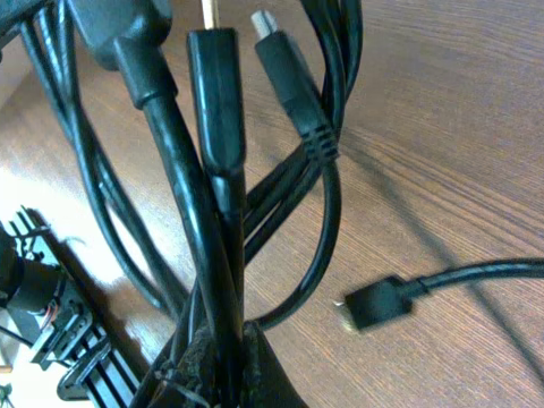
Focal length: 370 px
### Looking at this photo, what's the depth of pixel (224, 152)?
Approx. 7.5 cm

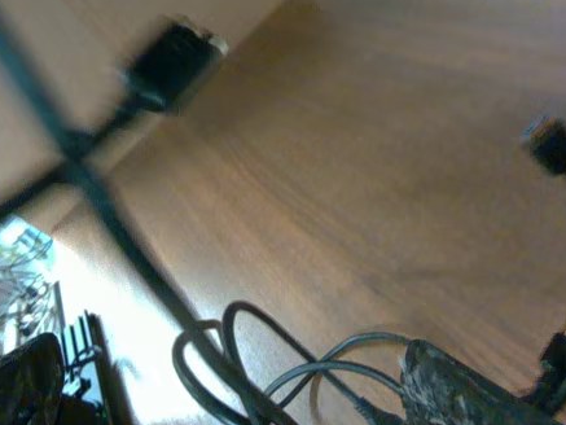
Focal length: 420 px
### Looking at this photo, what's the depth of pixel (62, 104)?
Approx. 80.3 cm

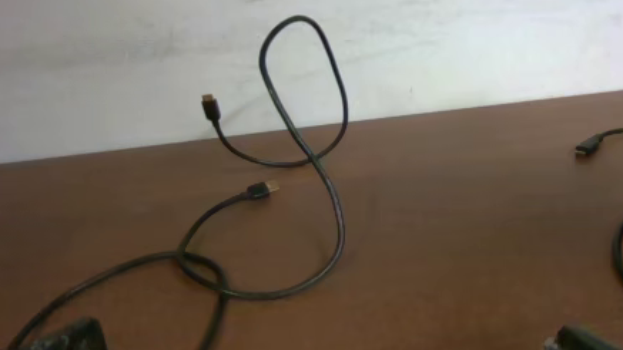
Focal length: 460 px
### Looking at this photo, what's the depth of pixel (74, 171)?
Approx. 59.7 cm

